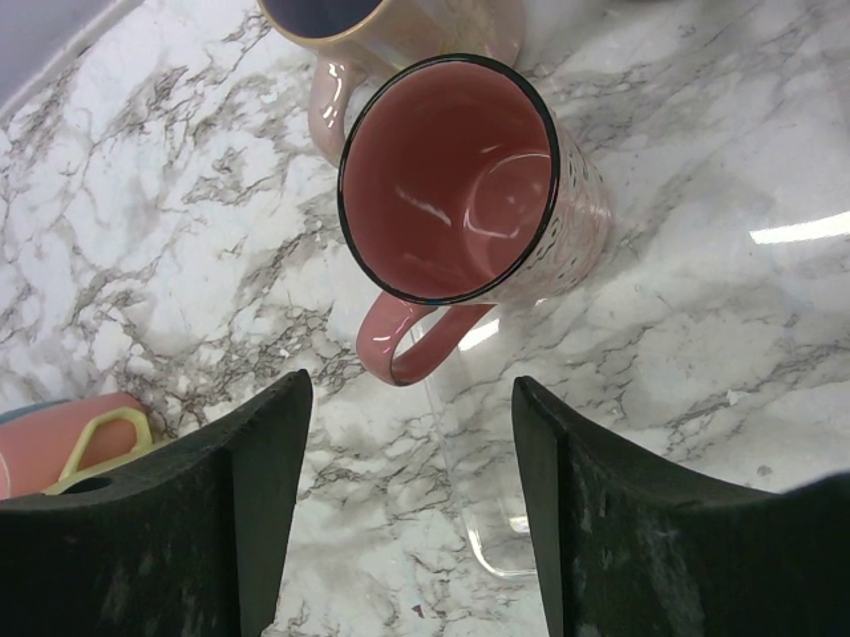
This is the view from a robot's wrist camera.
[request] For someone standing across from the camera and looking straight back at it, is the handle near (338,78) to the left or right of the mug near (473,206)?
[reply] right
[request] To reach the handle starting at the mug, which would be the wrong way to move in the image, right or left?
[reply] right
